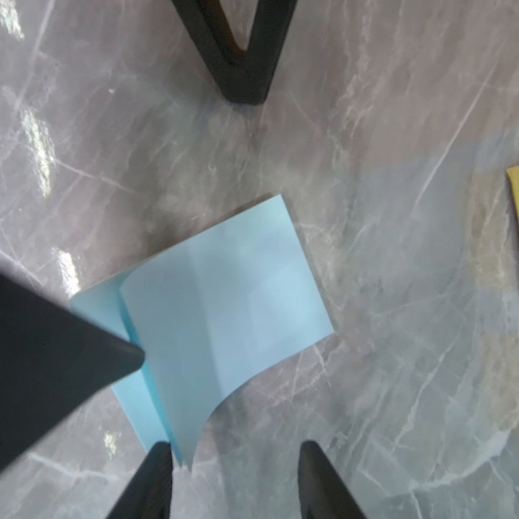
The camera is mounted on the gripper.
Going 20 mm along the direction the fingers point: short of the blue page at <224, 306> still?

yes

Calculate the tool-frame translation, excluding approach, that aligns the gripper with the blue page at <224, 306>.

left 5 mm, up 22 mm

